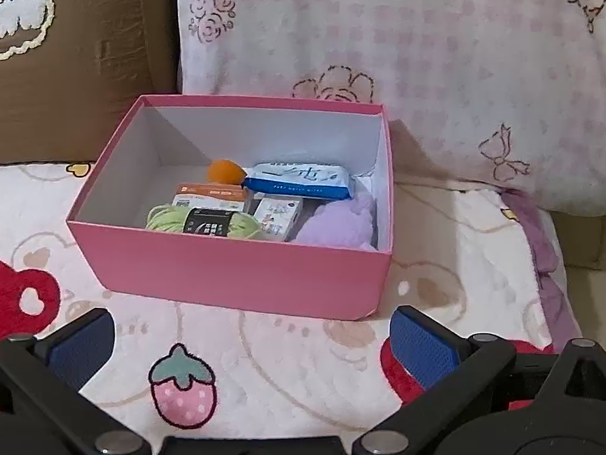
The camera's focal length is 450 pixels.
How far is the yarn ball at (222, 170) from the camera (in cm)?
52.1
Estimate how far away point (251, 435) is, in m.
0.340
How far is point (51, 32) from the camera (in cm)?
48.7
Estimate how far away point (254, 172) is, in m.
0.548
